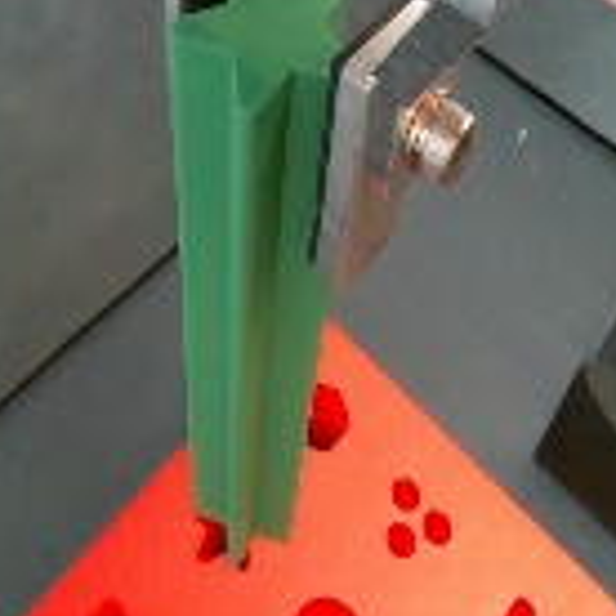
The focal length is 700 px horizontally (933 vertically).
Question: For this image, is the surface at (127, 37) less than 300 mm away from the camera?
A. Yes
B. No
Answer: B

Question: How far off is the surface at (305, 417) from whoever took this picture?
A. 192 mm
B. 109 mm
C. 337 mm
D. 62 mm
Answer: A

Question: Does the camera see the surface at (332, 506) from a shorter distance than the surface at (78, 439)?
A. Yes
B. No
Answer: A

